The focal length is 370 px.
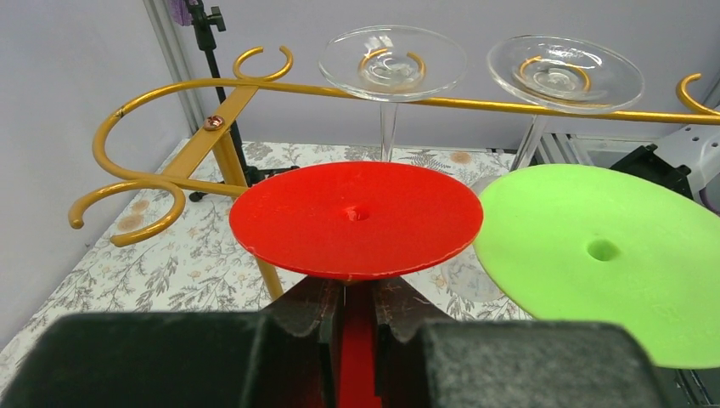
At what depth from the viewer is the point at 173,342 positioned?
0.033 metres

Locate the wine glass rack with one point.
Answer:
(222, 115)

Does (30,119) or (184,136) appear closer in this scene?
(30,119)

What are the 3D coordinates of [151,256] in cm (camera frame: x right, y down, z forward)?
(-31.3, 7.2, 54.0)

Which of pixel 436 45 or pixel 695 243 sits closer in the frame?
pixel 695 243

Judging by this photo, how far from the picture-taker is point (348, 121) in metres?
0.784

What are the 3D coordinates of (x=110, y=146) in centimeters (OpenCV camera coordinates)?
(-40.9, -10.0, 58.9)

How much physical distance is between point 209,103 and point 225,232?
14.20 inches

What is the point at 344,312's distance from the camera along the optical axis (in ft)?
0.340

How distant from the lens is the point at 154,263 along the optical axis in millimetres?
529

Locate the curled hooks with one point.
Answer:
(178,205)

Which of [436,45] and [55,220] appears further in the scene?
[55,220]

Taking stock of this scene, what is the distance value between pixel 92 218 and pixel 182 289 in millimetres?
209

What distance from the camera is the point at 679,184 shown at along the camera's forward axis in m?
0.406

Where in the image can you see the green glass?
(603, 255)

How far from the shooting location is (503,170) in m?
0.675

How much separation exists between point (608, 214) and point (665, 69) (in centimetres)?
75.6

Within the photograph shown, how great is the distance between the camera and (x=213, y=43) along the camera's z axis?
1.436ft

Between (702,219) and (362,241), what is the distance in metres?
0.102

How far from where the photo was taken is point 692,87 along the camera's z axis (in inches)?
26.23
